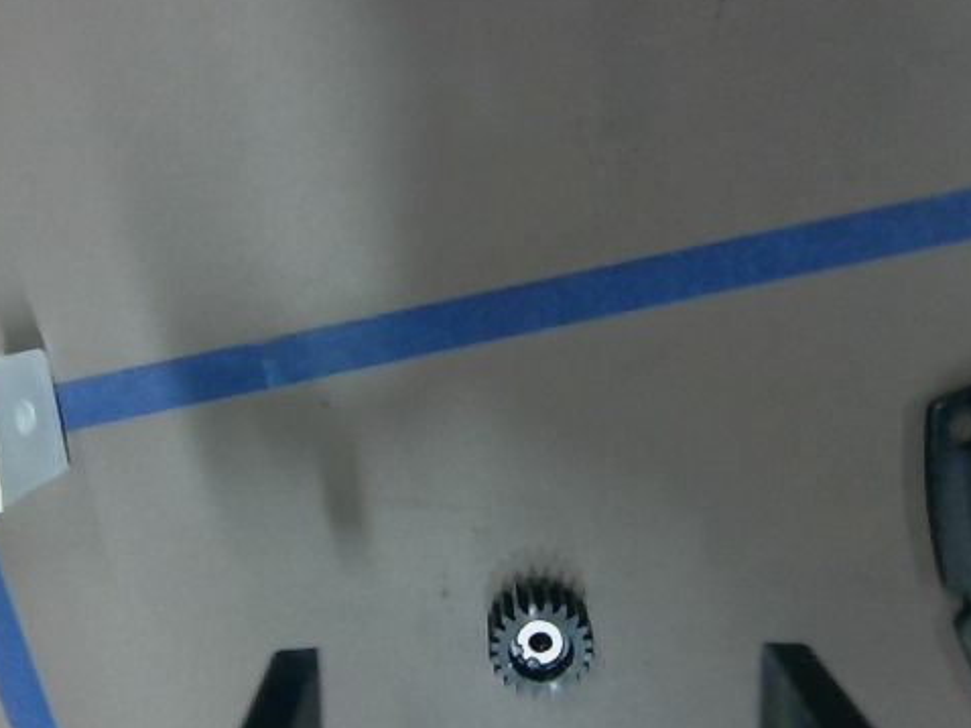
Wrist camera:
**By how much should the gripper move forward to bring its tips level with the gear?**
3.4 cm

